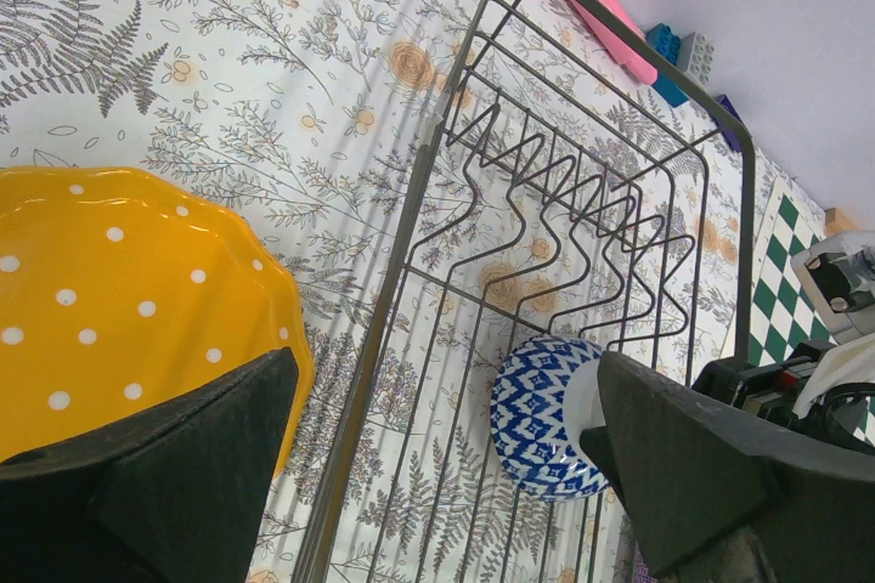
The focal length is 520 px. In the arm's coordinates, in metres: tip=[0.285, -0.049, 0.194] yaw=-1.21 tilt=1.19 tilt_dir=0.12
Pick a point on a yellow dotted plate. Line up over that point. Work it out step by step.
Yellow dotted plate: at (112, 290)
Where the gripper would land: (281, 397)
Gap right in the picture ≈ -0.091 m
Gap up in the picture ≈ 0.048 m
Picture right, in the arm's axes = (cos(yaw), sin(yaw)) = (cos(-1.21), sin(-1.21)) = (0.353, -0.936)
Picture up, in the arm's axes = (-sin(yaw), cos(yaw)) = (0.936, 0.353)
Move = gap right × picture right + gap up × picture up = -0.091 × (0.353, -0.936) + 0.048 × (0.936, 0.353) = (0.013, 0.102) m
New position = tip + move = (0.285, -0.049) + (0.013, 0.102) = (0.298, 0.053) m
Distance to move = √(0.013² + 0.102²) = 0.103 m
Lined up before the move (within 0.02 m)? 0.103 ≥ 0.02, so no
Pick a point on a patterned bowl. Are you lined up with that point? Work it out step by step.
Patterned bowl: at (545, 403)
Where the gripper would land: (281, 397)
Gap right in the picture ≈ 0.145 m
Gap up in the picture ≈ -0.001 m
Picture right, in the arm's axes = (cos(yaw), sin(yaw)) = (cos(-1.21), sin(-1.21)) = (0.353, -0.936)
Picture up, in the arm's axes = (-sin(yaw), cos(yaw)) = (0.936, 0.353)
Move = gap right × picture right + gap up × picture up = 0.145 × (0.353, -0.936) + (-0.001) × (0.936, 0.353) = (0.050, -0.136) m
New position = tip + move = (0.285, -0.049) + (0.050, -0.136) = (0.335, -0.185) m
Distance to move = √(0.050² + (-0.136)²) = 0.145 m
Lined up (within 0.02 m)? 0.145 ≥ 0.02, so no
